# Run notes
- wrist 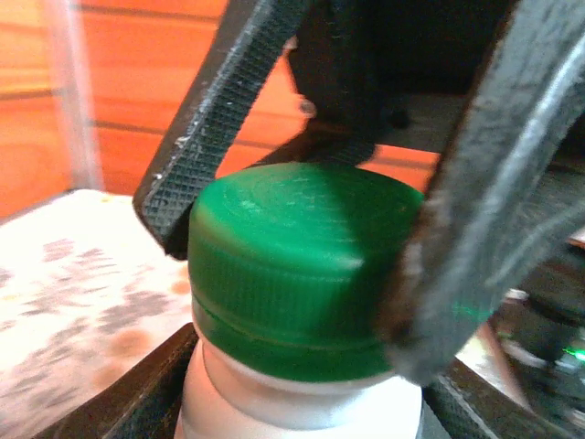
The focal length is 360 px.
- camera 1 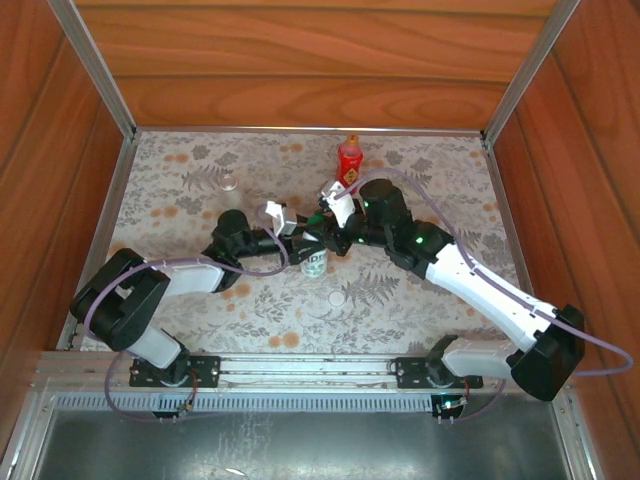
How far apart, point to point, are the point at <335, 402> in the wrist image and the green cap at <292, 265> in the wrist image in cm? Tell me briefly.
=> They're about 3.1 cm apart.
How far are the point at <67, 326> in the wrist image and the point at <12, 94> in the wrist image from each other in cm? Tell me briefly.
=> I get 44.3 cm.
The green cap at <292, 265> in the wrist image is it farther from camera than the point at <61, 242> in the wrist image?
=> no
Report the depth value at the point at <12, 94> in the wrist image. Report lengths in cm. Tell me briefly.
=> Close to 58.4 cm.
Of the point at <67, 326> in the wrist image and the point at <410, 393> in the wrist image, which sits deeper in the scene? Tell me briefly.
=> Probably the point at <67, 326> in the wrist image.
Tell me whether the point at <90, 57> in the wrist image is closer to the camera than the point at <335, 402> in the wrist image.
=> no
